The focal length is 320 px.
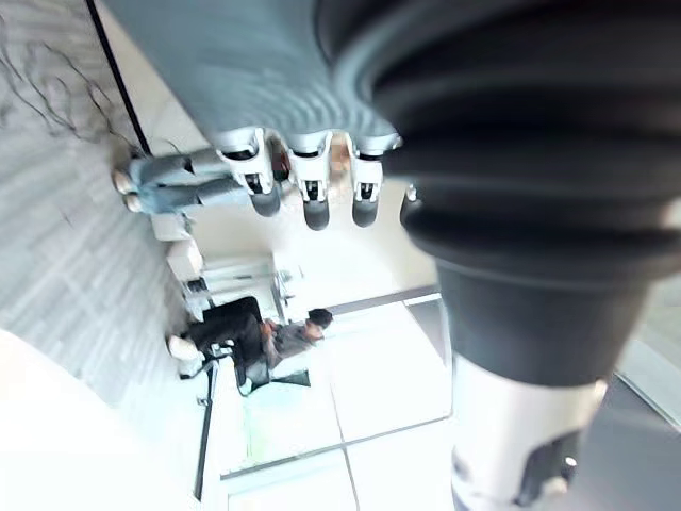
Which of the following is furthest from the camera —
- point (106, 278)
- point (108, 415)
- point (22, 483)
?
point (106, 278)

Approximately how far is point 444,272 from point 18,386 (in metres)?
0.36

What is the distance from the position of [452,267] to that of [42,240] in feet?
4.76

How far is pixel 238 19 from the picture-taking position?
58 mm

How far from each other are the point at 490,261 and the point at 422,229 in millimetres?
16

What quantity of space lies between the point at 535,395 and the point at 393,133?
0.255 ft

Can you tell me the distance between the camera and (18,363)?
0.896 feet

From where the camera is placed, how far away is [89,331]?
3.981 feet

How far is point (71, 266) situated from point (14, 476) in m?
1.26

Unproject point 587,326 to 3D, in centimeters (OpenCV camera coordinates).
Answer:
(4.5, 1.1, 6.1)

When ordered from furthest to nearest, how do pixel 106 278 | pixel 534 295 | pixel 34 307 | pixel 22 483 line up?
1. pixel 106 278
2. pixel 34 307
3. pixel 22 483
4. pixel 534 295

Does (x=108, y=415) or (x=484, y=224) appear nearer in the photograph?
(x=484, y=224)

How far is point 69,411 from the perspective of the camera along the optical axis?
0.31 metres

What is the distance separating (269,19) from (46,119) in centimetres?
170.0

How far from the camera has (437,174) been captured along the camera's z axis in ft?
0.20

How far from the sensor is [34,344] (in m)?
0.95

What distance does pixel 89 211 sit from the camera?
137.7 centimetres

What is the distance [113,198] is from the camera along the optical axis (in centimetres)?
160.0

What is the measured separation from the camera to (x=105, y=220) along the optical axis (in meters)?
1.49

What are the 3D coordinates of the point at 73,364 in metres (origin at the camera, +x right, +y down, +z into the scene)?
(-0.948, 0.334, 1.097)

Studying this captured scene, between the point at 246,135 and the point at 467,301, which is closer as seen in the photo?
the point at 467,301

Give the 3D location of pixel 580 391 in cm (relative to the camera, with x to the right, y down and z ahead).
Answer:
(5.0, 2.7, 7.0)

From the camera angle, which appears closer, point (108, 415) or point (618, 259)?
point (618, 259)
